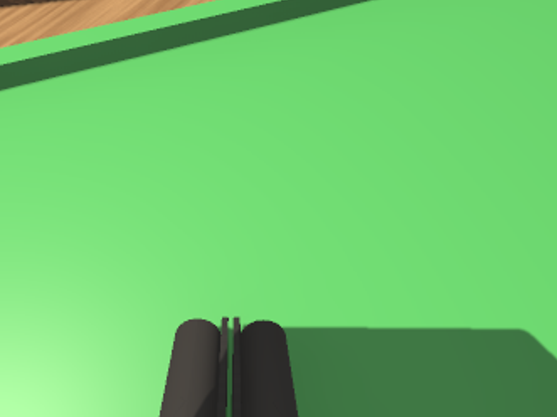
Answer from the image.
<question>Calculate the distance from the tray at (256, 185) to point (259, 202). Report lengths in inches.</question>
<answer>0.2 in</answer>
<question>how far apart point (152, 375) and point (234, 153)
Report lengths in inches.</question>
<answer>About 2.4 in apart.</answer>
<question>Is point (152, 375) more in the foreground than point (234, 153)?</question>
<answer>Yes.</answer>
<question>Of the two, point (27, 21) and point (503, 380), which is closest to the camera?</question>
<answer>Looks like point (503, 380).</answer>
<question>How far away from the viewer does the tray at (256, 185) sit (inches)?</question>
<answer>Roughly 4.9 in from the viewpoint.</answer>
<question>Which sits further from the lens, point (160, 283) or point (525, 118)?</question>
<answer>That would be point (525, 118).</answer>
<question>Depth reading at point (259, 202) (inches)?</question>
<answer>4.8 in from the camera.</answer>
